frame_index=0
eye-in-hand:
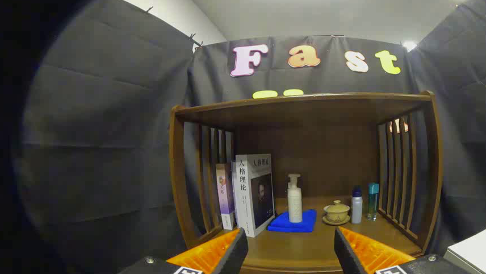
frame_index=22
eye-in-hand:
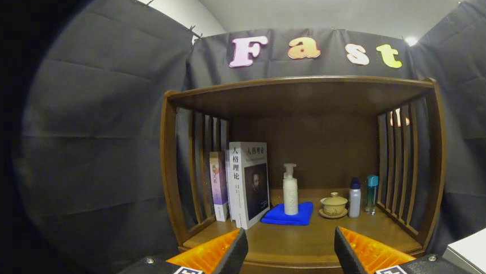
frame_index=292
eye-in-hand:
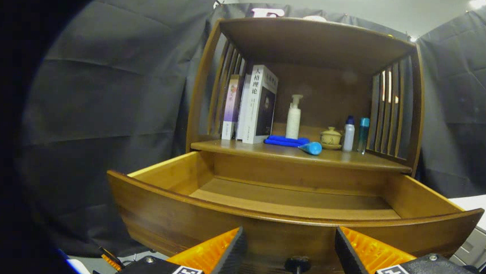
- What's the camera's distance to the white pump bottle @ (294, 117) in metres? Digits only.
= 0.60
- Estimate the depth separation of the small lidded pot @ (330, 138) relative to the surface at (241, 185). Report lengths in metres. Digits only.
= 0.08
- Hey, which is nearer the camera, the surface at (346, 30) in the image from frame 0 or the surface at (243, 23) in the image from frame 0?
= surface at (346, 30) in the image from frame 0
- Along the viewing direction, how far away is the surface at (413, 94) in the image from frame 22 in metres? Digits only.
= 0.26
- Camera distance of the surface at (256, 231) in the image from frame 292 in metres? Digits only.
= 0.14
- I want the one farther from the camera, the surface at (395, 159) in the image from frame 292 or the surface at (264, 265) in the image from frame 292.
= surface at (395, 159) in the image from frame 292
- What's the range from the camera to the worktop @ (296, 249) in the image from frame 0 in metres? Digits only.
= 0.36
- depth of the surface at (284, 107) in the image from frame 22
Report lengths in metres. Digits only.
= 0.48
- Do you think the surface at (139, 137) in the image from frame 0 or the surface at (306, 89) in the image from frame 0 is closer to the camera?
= surface at (139, 137) in the image from frame 0
